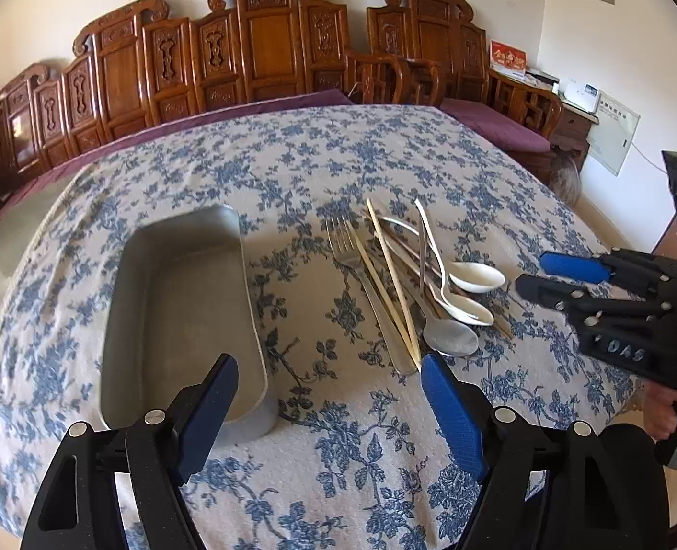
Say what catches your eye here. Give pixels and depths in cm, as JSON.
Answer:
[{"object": "cloth", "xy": [331, 155], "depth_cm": 45.8}, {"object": "metal spoon", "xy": [451, 338], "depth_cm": 23.8}, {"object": "grey metal tray", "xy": [188, 309], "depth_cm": 24.9}, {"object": "metal fork", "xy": [346, 246], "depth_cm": 30.8}]

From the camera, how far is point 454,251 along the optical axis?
31.1 cm

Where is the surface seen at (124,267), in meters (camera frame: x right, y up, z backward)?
(-0.198, 0.008, -0.221)

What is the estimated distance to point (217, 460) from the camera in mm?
165

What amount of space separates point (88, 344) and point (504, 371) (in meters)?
0.397

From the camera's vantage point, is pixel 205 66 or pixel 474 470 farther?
pixel 205 66

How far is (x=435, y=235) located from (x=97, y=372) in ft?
1.269

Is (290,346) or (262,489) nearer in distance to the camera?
(262,489)

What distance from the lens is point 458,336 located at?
23.9 centimetres

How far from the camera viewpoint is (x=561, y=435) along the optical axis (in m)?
0.060

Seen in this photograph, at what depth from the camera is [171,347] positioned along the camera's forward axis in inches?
8.73

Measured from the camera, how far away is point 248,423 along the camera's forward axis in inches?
5.94

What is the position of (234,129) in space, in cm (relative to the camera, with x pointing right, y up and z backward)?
(-22.6, 32.2, -56.2)

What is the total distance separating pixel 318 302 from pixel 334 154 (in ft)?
0.986

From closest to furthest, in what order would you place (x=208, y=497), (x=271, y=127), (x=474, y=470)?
(x=474, y=470) → (x=208, y=497) → (x=271, y=127)

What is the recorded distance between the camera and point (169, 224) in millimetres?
262

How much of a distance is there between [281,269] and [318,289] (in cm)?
4.5

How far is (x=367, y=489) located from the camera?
15.8 centimetres
